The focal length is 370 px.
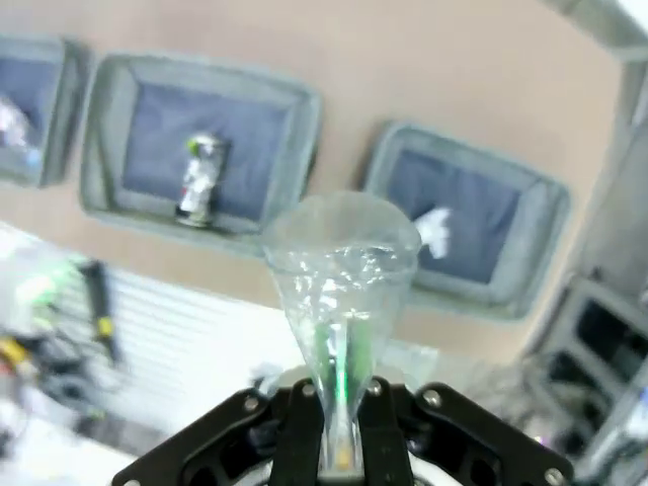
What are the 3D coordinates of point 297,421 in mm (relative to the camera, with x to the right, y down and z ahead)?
(-7, 46, 93)

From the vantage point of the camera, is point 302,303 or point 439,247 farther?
point 439,247

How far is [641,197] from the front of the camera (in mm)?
1461

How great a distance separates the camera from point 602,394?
138.1 centimetres

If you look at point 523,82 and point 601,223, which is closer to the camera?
point 523,82

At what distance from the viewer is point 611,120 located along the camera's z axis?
0.47 meters

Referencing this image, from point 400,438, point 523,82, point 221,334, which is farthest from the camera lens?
point 221,334

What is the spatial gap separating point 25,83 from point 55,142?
159mm

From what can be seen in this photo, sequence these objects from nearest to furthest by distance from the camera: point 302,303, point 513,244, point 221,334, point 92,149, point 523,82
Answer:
point 302,303, point 92,149, point 523,82, point 513,244, point 221,334

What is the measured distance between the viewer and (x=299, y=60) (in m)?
0.44

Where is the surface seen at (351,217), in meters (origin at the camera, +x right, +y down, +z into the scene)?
(0.010, -0.011, 0.124)

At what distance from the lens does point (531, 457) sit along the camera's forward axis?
7.2cm

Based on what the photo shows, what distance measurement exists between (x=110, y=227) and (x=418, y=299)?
0.47 metres

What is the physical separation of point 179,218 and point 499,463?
446 mm

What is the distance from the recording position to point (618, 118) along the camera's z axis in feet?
4.34

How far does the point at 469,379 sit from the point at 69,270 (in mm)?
1773

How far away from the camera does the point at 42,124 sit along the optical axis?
0.44m

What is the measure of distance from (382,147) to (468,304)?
27.3cm

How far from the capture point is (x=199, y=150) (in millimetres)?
429

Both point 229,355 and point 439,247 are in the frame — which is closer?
point 439,247

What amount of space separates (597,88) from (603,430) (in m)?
1.26

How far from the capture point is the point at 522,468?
0.225 feet

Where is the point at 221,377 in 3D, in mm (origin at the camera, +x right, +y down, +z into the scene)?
(-225, 279, 772)
